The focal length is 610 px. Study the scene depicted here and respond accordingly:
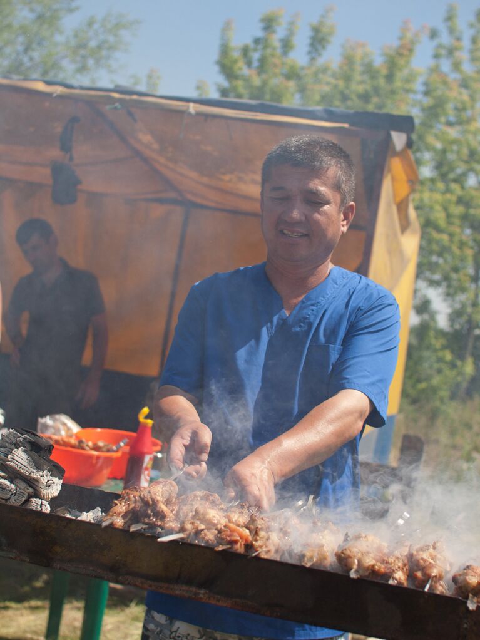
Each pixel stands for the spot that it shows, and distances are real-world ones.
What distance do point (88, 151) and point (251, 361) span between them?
3501mm

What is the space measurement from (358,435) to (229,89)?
67.9ft

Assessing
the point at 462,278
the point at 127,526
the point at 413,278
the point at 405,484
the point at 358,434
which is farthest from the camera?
the point at 462,278

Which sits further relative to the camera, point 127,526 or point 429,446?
point 429,446

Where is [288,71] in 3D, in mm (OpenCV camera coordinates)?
(1709, -8824, 21562)

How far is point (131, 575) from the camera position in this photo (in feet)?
5.65

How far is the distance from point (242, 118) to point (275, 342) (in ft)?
9.54

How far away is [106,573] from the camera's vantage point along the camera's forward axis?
1.73 m

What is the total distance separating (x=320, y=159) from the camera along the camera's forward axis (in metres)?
2.43

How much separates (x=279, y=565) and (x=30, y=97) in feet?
15.5

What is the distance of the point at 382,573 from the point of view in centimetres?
176

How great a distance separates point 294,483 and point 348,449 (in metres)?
0.25

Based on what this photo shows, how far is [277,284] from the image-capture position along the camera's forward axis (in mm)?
2594

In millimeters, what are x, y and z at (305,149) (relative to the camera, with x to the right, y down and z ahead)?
(262, -684, 2445)

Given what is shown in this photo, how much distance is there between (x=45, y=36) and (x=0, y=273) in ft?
56.2

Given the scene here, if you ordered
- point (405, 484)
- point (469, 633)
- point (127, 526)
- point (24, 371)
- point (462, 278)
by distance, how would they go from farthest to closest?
point (462, 278)
point (24, 371)
point (405, 484)
point (127, 526)
point (469, 633)

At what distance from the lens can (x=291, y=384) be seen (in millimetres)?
2336

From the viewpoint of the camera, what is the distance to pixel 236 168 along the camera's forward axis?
5.03 metres

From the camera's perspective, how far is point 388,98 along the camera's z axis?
832 inches

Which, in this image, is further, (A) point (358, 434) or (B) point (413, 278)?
(B) point (413, 278)

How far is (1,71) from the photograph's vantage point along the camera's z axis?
18.6 meters

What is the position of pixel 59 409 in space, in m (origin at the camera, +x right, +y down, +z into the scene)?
(-1.60, 0.80, 5.39)

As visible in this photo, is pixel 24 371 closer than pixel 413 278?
Yes
